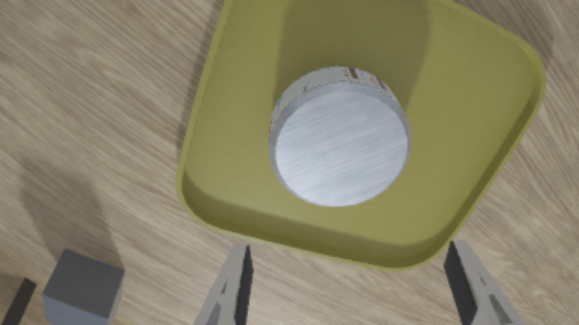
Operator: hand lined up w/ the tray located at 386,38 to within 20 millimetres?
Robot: no
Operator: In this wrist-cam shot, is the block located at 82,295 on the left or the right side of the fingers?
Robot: left
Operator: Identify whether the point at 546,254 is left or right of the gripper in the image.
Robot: right
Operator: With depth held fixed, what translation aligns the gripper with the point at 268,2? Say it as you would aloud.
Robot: thirty-eight millimetres left and sixty millimetres up
